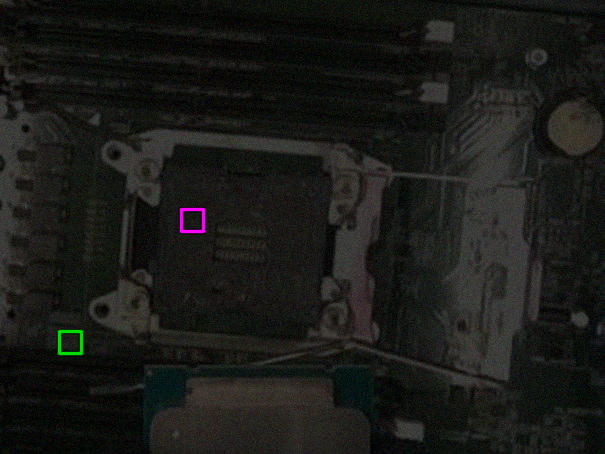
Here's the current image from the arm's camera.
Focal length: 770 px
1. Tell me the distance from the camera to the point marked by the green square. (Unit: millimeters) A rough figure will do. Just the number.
271
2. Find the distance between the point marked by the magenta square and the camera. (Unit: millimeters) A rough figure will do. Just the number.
268
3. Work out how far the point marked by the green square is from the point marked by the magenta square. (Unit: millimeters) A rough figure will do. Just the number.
63
